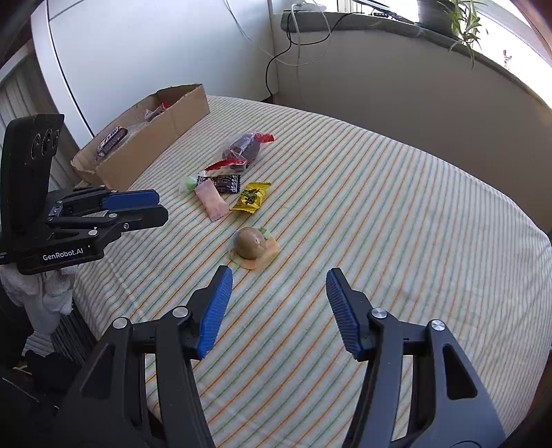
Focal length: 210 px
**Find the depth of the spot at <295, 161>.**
24.4 cm

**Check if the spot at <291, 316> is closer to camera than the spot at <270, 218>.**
yes

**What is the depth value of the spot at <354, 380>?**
10.5 cm

